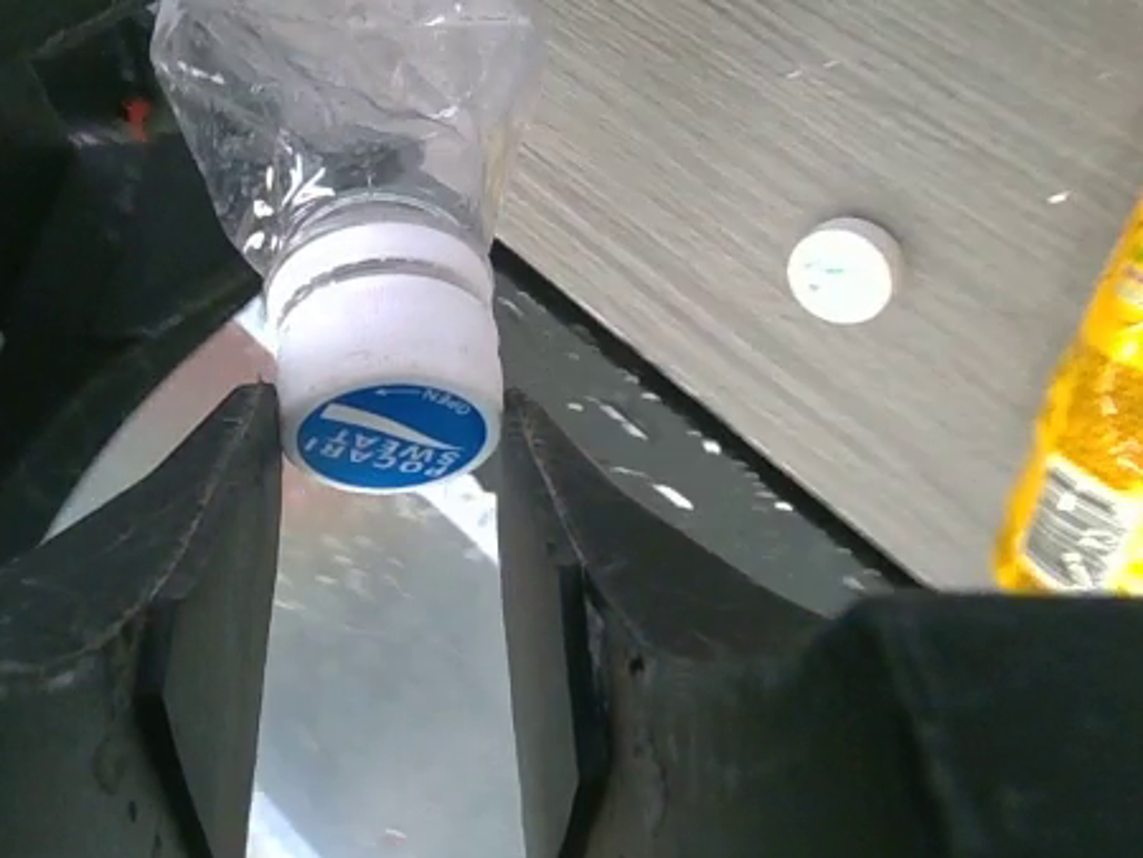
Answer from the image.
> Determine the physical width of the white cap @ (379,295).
Approximately 28 mm.
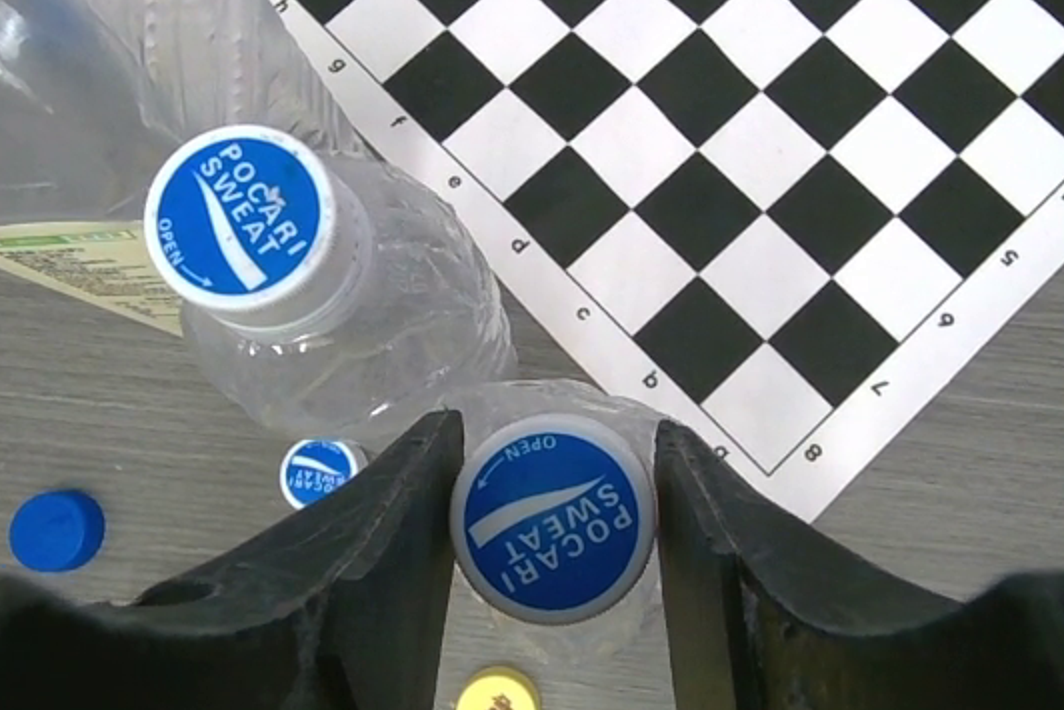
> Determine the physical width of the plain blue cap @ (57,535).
Approximately 32 mm.
